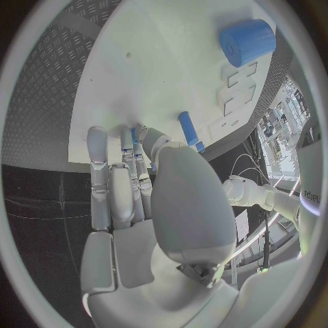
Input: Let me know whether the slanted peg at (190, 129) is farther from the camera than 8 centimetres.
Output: yes
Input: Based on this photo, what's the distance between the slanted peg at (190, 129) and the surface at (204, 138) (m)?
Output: 0.162 metres
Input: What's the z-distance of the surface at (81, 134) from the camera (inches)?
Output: 4.3 inches
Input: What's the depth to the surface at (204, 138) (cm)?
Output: 25.3 centimetres
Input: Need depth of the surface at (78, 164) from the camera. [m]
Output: 0.169 metres
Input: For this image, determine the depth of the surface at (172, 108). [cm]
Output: 13.0 centimetres
